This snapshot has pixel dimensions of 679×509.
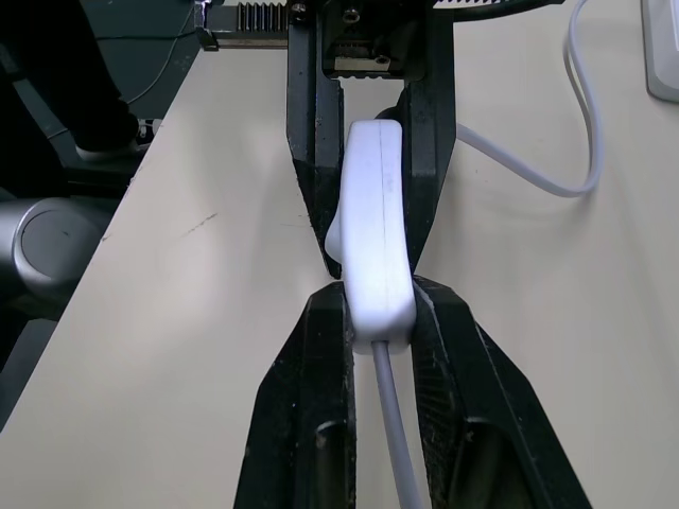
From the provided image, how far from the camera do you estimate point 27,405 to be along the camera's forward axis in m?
0.16

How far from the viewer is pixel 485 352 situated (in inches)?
2.67

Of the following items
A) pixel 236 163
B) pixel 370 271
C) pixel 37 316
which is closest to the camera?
pixel 370 271

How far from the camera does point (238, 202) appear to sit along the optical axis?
20.3 centimetres

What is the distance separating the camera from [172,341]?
16.9 cm

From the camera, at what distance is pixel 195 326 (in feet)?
0.57

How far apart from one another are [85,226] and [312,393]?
330 millimetres

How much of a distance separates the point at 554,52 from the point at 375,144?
23.4 cm

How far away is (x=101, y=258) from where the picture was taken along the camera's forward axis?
0.615 ft

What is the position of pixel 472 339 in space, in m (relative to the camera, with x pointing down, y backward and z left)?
(0.014, -0.070, -0.023)

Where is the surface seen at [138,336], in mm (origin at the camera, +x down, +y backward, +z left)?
(34, -170, 80)

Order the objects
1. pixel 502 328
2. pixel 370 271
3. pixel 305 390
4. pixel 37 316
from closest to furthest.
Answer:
pixel 305 390 < pixel 370 271 < pixel 502 328 < pixel 37 316

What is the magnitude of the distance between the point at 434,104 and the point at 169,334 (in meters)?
0.13

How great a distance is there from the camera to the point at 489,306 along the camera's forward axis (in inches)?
7.11

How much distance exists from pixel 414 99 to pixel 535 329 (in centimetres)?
11.7

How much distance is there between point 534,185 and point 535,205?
0.040 ft

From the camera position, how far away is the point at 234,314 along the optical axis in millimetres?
175

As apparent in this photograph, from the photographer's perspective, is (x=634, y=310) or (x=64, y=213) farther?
(x=64, y=213)

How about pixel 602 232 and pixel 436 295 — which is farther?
pixel 602 232

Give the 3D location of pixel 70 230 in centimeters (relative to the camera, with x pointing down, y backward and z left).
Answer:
(-1.8, -31.6, 20.1)

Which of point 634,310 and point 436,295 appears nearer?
point 436,295

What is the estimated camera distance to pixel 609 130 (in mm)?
232

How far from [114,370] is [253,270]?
0.221 ft
